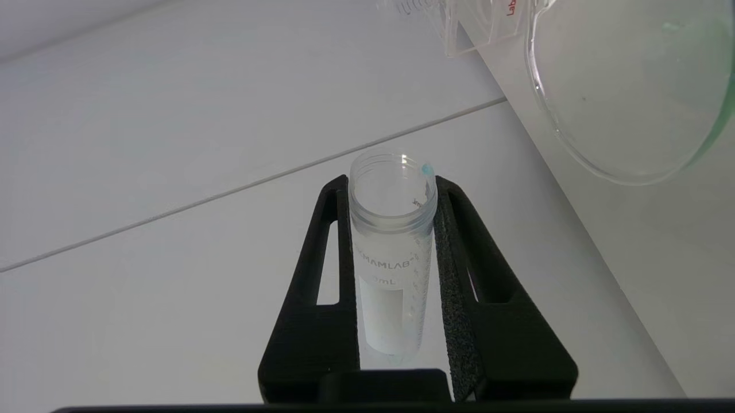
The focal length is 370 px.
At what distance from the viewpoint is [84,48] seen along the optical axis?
1.881 feet

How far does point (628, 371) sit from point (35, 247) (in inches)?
25.50

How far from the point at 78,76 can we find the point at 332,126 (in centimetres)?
41.7

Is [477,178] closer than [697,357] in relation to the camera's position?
No

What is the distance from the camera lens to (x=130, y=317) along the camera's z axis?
1.320 ft

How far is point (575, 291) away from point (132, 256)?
47.3 centimetres

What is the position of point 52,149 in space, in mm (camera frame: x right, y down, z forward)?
(-431, -75, 508)

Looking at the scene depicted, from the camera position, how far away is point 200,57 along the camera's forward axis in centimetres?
52.2

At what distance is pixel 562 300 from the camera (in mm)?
333

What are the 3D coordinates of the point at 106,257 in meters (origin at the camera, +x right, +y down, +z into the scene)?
(-0.305, 0.064, 0.435)

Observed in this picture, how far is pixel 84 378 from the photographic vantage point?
383 mm

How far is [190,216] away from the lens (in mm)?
436

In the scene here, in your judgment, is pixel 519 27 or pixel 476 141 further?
pixel 476 141

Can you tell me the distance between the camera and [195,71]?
51.4cm

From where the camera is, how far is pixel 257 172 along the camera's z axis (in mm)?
442

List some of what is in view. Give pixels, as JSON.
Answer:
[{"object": "emptied test tube", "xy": [393, 253]}]

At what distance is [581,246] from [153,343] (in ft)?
1.46

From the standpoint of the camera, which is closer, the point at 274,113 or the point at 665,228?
the point at 665,228
